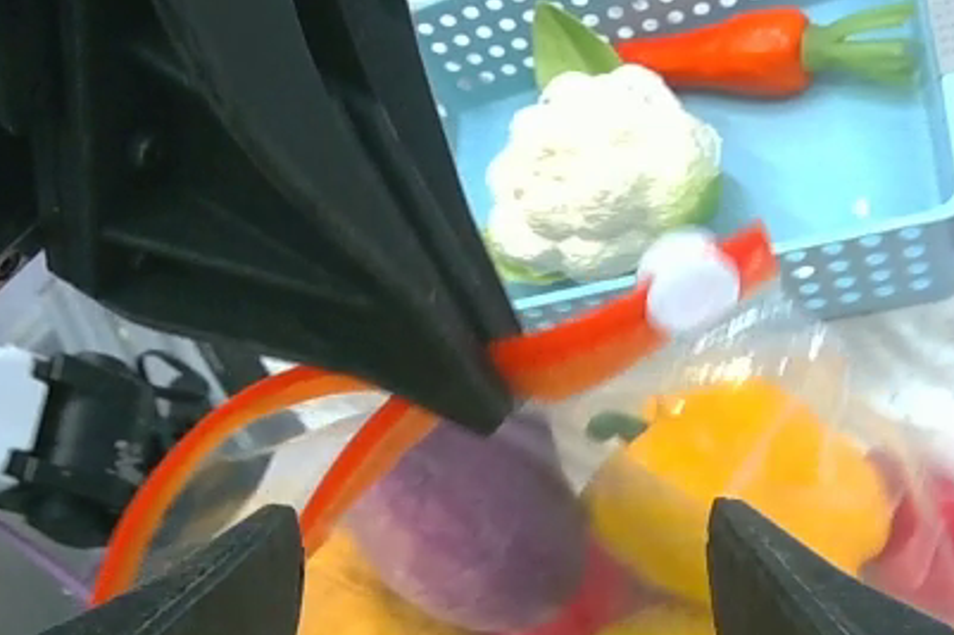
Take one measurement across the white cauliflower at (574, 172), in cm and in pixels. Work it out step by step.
True size ≈ 11.3 cm
Opposite edges: (488, 169), (717, 177)
Size in pixels = √((717 - 488)² + (177 - 169)²) = 229 px
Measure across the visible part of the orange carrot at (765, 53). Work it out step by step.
True size ≈ 4.1 cm
Opposite edges: (764, 11), (767, 96)
Size in pixels = √((767 - 764)² + (96 - 11)²) = 85 px
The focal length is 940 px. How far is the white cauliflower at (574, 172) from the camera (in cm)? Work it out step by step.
Distance from the camera = focal length · true size / size in pixels = 940 · 11.3 / 229 = 46.4 cm
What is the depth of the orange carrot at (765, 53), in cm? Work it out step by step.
Distance from the camera = focal length · true size / size in pixels = 940 · 4.1 / 85 = 45.3 cm
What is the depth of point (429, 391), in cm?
17.6
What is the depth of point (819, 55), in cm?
45.9
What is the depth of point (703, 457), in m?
0.26
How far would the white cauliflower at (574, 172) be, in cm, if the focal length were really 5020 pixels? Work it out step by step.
Distance from the camera = focal length · true size / size in pixels = 5020 · 11.3 / 229 = 247.7 cm
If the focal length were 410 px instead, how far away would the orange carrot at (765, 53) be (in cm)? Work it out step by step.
Distance from the camera = focal length · true size / size in pixels = 410 · 4.1 / 85 = 19.8 cm
